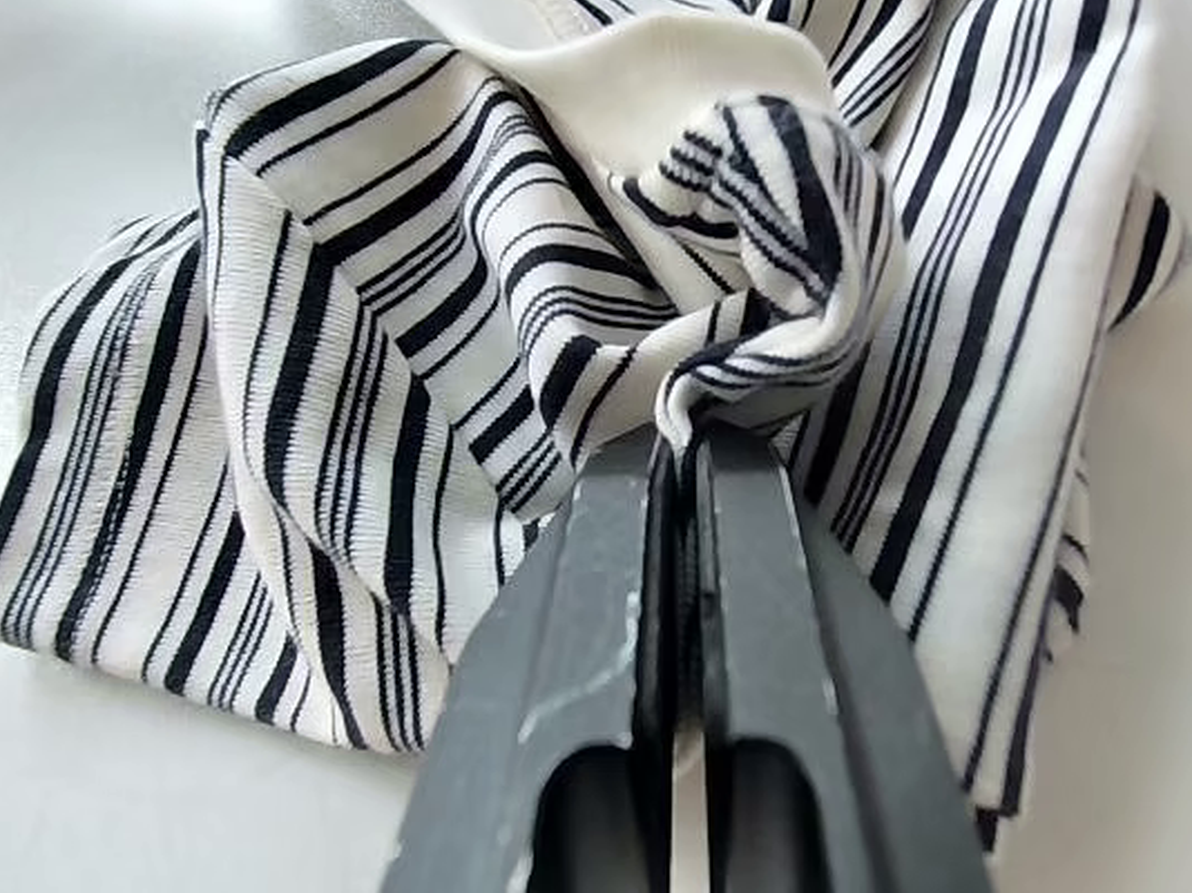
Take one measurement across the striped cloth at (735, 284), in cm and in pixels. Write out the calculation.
True size ~ 16.0 cm
Opposite edges: (199, 205), (1104, 339)
Apparent size = sqrt((1104 - 199)**2 + (339 - 205)**2) = 915 px
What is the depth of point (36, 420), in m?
0.132
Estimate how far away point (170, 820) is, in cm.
10.8
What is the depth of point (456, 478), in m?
0.120
